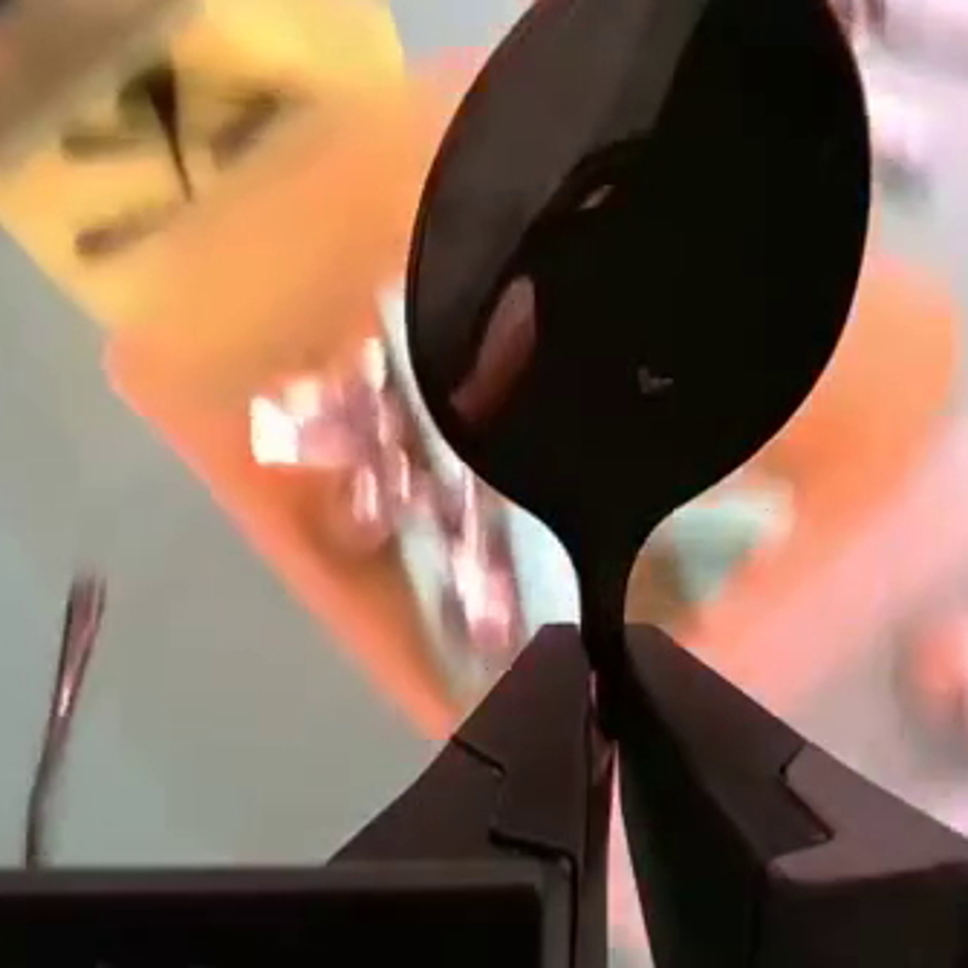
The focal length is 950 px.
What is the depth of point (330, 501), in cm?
37.2
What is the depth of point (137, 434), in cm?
42.2
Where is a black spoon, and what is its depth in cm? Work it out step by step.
Pixel: (640, 235)
Opposite edges: (431, 177), (795, 408)
Apparent size = √((795 − 431)² + (408 − 177)²) = 431 px
Actual size ≈ 4.3 cm
Depth = focal length × actual size ÷ apparent size = 950 × 4.3 ÷ 431 = 9.5 cm
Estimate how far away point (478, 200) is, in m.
0.093
